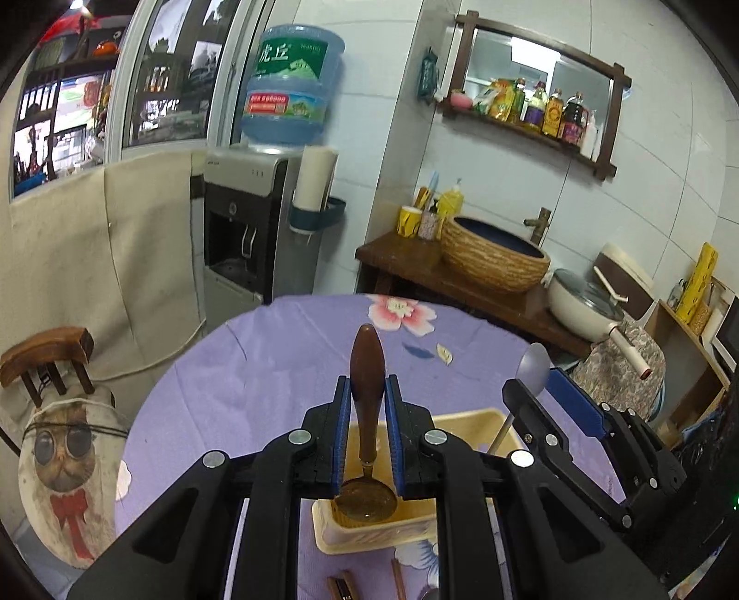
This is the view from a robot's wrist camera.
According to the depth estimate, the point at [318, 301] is 530 mm from the camera.
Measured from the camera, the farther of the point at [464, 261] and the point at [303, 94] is the point at [464, 261].
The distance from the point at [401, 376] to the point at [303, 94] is 729 mm.
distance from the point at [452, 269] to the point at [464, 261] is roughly 77 mm
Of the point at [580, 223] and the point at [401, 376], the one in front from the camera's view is the point at [401, 376].
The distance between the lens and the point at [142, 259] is 645 mm.
